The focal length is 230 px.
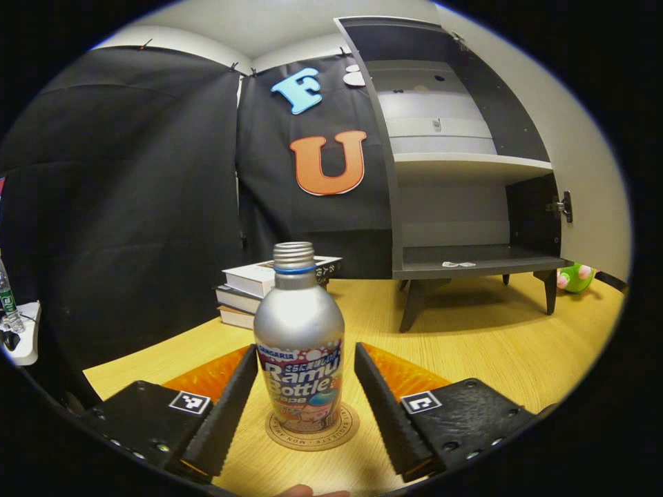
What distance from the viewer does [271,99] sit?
836mm

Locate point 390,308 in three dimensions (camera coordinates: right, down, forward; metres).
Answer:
(0.141, 0.159, 0.492)

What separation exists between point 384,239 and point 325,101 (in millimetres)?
735

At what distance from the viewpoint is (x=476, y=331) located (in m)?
0.319

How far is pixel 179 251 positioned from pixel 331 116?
0.857 meters

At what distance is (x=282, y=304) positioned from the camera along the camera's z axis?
0.399ft

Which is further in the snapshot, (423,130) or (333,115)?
(333,115)

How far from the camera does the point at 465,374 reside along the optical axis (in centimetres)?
21.2

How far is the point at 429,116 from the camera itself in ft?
1.654

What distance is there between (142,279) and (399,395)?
0.830m

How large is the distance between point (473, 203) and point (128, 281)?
3.590ft

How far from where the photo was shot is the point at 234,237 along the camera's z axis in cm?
84.8

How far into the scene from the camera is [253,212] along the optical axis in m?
0.885

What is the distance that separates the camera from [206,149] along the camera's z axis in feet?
2.353

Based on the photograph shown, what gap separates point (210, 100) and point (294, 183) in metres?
0.646

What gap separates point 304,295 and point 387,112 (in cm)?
67.1

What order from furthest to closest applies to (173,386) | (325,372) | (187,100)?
1. (187,100)
2. (325,372)
3. (173,386)

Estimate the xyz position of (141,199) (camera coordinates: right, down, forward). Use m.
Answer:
(-0.648, -0.200, 0.538)

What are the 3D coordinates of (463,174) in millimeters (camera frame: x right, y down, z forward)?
(272, -169, 371)

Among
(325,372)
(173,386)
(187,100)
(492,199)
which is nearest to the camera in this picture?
(173,386)

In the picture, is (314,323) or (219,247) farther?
(219,247)

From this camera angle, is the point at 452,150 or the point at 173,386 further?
the point at 452,150

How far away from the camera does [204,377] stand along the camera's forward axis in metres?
0.085
